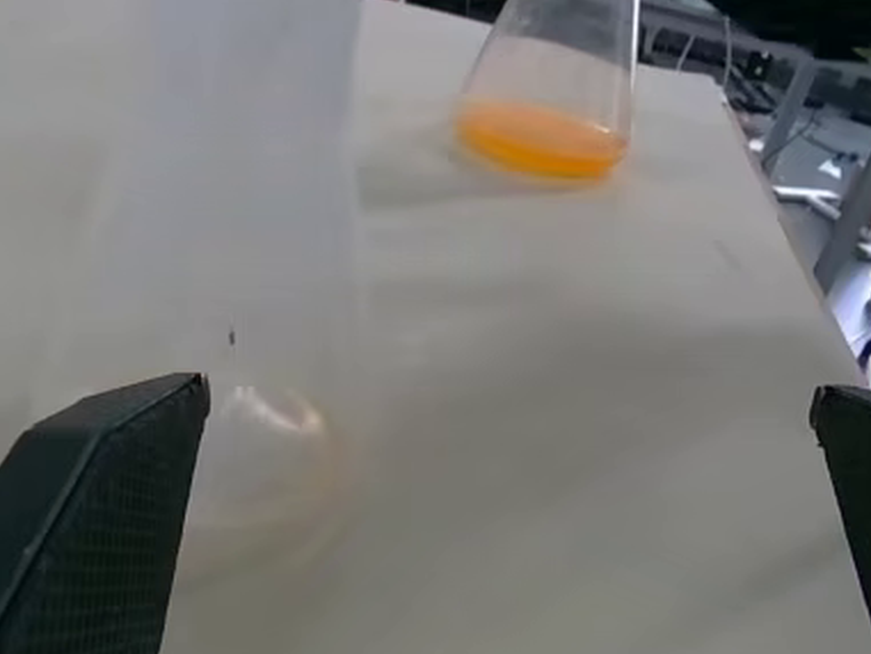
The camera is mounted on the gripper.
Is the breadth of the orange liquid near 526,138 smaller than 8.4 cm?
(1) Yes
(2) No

1

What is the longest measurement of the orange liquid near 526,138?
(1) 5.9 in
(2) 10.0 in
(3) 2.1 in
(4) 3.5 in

4

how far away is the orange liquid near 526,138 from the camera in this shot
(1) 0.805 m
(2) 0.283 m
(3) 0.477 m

3

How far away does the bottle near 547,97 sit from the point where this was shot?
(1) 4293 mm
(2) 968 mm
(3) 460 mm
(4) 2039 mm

3

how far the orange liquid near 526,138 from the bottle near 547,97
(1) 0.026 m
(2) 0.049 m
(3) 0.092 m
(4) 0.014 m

1

